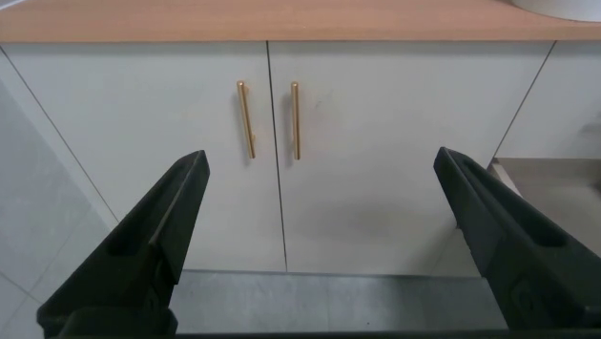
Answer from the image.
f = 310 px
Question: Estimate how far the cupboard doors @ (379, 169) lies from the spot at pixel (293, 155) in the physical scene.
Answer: 16.9 cm

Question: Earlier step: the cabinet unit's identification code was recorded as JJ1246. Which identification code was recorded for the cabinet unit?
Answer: The recorded identification code was JJ1246.

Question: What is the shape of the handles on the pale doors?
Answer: Straight, slender bars

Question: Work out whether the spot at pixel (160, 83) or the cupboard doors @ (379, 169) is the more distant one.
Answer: The cupboard doors @ (379, 169)

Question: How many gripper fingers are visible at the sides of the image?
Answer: Two fingers

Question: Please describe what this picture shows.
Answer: The picture shows pale cabinets with gold-toned handles beneath a wood-toned countertop, viewed between two dark gripper fingers above a grey floor.

